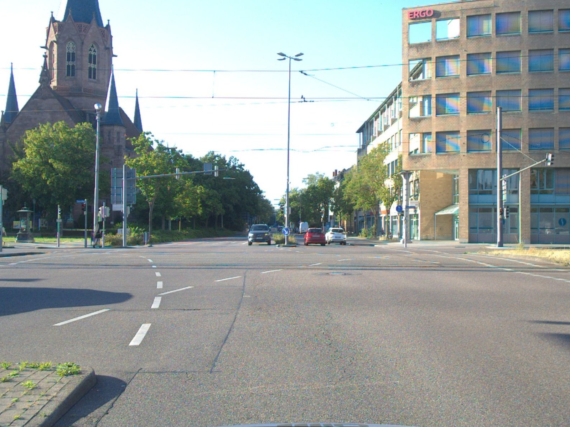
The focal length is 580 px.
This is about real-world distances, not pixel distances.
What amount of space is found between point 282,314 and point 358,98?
477 inches

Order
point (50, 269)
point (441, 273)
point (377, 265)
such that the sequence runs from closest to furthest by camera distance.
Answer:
point (441, 273) → point (50, 269) → point (377, 265)

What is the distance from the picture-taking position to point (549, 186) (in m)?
53.7

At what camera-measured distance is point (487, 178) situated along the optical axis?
59731 mm

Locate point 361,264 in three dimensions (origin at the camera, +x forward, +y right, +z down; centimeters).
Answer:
(2109, 279, 177)

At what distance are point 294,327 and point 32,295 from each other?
633 cm

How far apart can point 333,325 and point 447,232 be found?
60.9 meters

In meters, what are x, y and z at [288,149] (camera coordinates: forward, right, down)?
(45.90, 0.24, -4.86)

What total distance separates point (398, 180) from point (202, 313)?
58922 millimetres

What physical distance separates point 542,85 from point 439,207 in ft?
59.2

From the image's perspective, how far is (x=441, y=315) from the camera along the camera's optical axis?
8999 millimetres

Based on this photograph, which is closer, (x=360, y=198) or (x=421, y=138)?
(x=421, y=138)

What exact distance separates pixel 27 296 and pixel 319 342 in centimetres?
720

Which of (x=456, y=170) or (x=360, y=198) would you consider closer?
(x=456, y=170)

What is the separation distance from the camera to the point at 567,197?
175 ft

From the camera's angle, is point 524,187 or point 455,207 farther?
point 455,207

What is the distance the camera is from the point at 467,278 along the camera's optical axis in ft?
49.2

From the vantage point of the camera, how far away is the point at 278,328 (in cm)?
807

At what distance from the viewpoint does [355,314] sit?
30.3 feet

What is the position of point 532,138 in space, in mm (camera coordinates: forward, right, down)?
(53530, 23223, -6697)

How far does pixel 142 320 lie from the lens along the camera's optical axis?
883 centimetres

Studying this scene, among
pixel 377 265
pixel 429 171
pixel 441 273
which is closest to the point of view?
pixel 441 273

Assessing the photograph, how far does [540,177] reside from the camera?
190 feet
